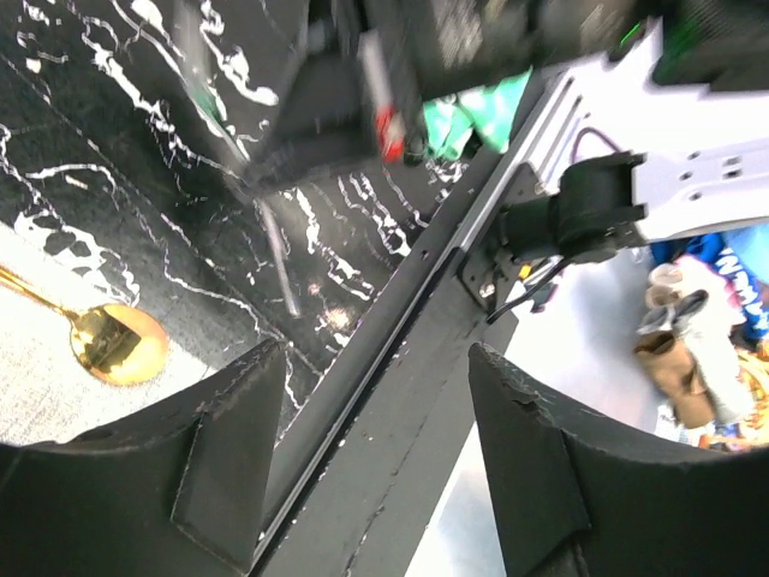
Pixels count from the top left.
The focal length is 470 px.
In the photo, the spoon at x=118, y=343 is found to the left of the gripper.
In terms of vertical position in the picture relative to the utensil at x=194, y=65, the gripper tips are further down.
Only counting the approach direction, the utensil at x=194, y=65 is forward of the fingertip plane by 234 mm.
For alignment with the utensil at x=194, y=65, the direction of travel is left.
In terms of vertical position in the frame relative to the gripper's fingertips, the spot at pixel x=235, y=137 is further up.
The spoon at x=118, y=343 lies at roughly 233 mm from the camera.
